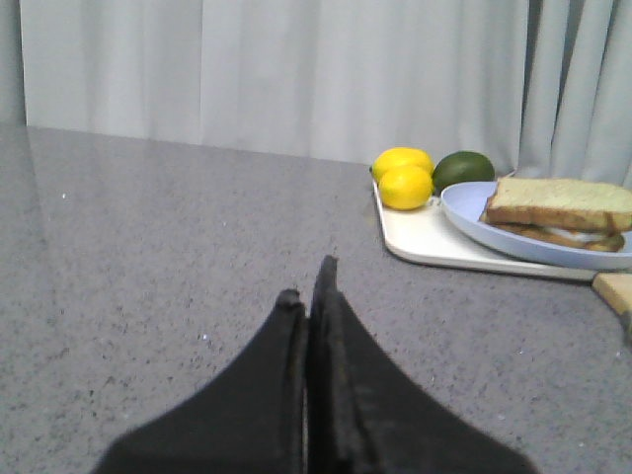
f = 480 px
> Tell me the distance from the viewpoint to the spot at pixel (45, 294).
36.3 cm.
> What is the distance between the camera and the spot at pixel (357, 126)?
79.1 cm.
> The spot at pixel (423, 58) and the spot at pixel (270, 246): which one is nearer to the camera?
The spot at pixel (270, 246).
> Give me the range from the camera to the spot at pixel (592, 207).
49.4 cm.
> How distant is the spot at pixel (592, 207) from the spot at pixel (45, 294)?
50.3 cm.
